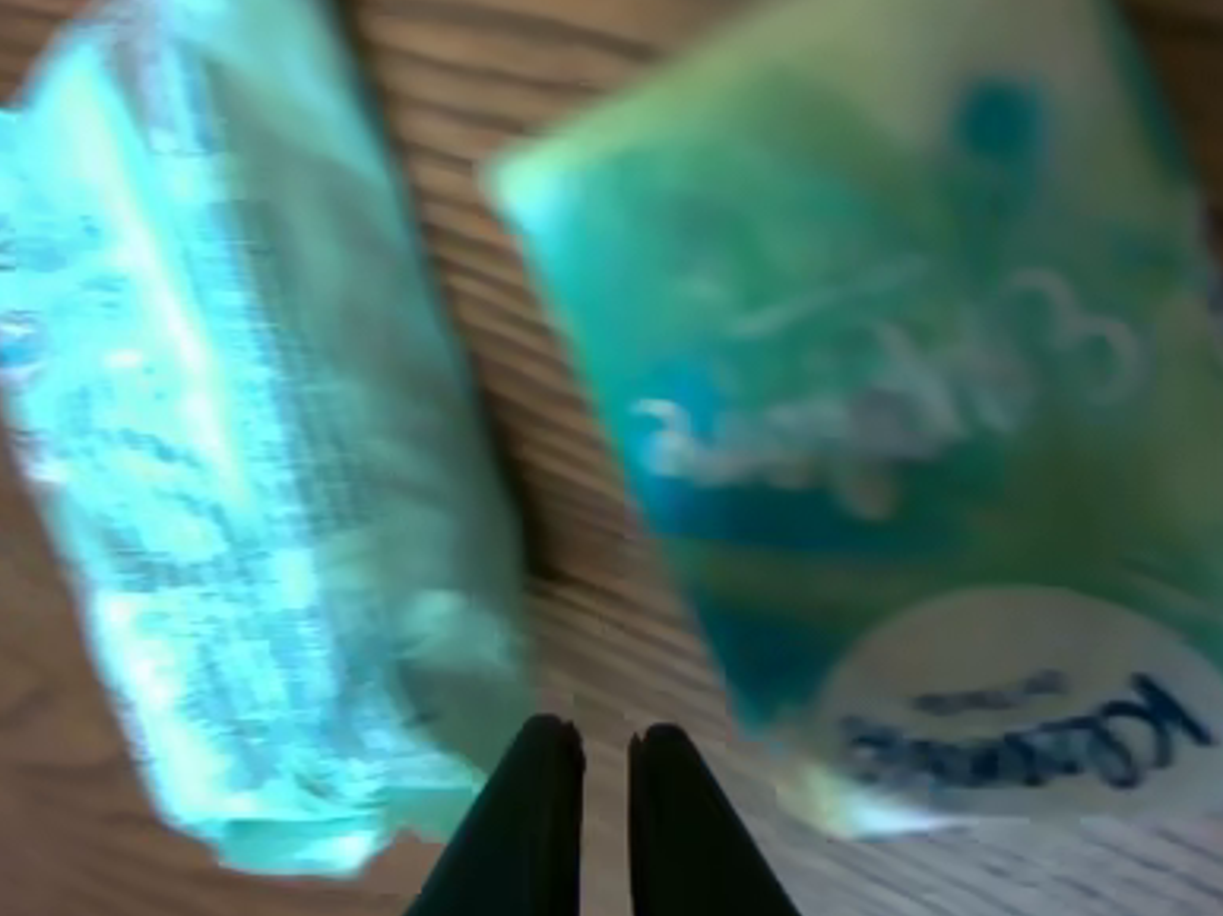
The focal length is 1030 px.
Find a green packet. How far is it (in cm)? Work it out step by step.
Location: (226, 366)
Edge pixels: (96, 4), (392, 831)
Span in pixels = √((392 - 96)² + (831 - 4)²) = 878 px
Actual span ≈ 10.9 cm
Distance = focal length · actual span / span in pixels = 1030 · 10.9 / 878 = 12.8 cm
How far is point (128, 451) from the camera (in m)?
0.133
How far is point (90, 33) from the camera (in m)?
0.129
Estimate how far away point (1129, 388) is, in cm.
7.8
